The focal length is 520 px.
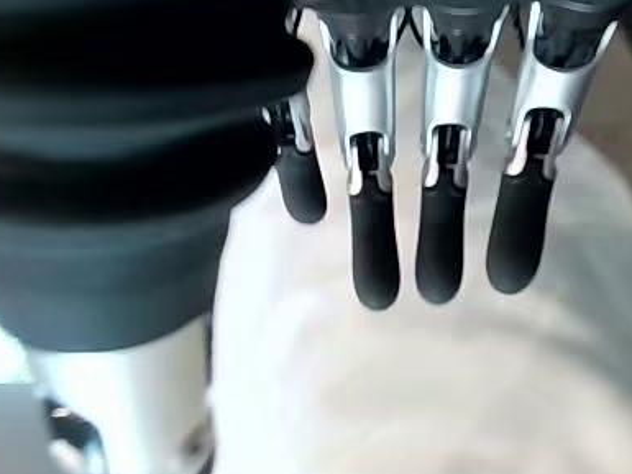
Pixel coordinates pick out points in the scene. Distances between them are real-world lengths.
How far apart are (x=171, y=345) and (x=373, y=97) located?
0.267ft

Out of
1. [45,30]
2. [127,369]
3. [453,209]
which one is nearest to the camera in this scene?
[45,30]

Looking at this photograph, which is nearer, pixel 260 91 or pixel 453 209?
pixel 260 91

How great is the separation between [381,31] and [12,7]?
0.279ft

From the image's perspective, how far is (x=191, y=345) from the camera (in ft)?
0.287

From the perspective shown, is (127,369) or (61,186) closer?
(61,186)

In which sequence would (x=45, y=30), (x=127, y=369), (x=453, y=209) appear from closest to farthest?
(x=45, y=30), (x=127, y=369), (x=453, y=209)

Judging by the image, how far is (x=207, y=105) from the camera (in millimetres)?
57

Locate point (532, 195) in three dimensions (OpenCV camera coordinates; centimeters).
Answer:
(5.8, -1.1, 13.4)

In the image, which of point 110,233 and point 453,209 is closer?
point 110,233

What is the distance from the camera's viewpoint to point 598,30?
0.333 ft

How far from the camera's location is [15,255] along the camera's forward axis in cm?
6.7

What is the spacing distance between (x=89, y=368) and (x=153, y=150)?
0.040 metres

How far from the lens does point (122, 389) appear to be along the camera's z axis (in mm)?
86

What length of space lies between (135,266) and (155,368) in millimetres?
24

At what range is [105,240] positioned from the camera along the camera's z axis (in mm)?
63

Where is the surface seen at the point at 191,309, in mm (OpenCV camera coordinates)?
(-18, 11, 80)

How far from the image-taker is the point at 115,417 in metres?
0.091

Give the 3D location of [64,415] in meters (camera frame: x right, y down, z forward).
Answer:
(-0.042, 0.030, 0.092)

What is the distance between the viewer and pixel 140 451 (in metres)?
0.097

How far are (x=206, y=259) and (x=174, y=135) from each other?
0.021 meters

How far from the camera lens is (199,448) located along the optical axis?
0.107 m
